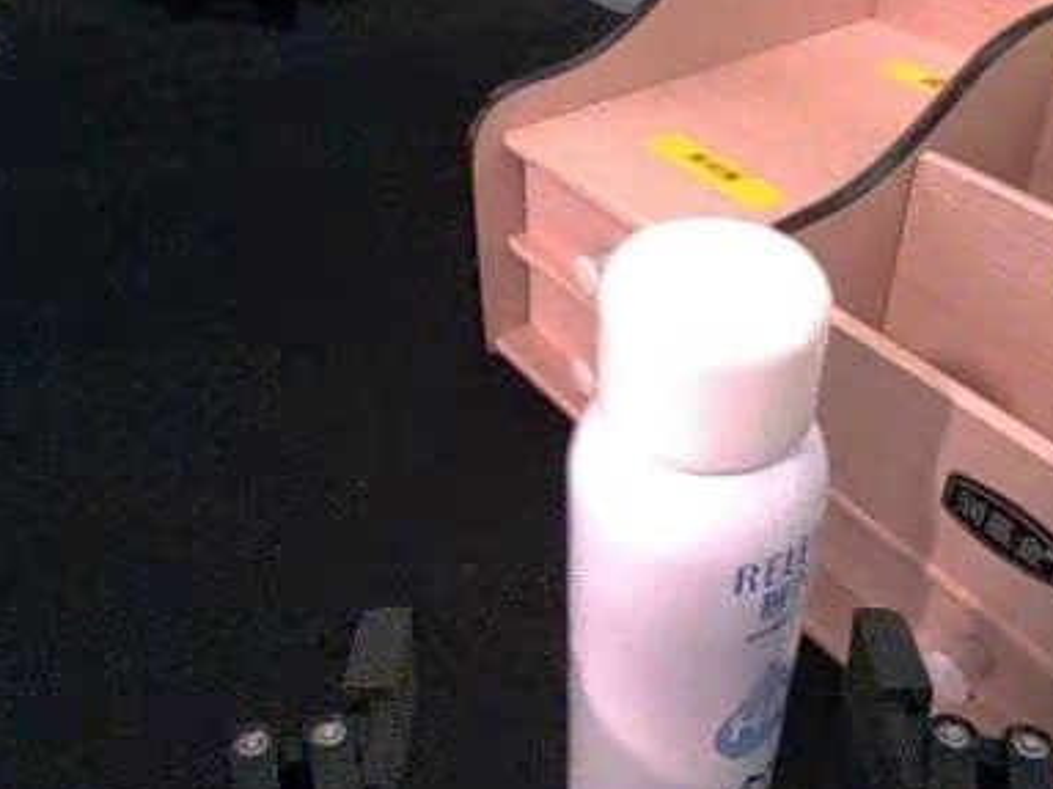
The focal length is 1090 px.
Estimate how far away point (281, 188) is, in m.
0.478
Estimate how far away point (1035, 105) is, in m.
0.307
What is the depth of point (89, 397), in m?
0.359
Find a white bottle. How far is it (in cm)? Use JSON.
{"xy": [694, 449], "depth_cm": 16.0}
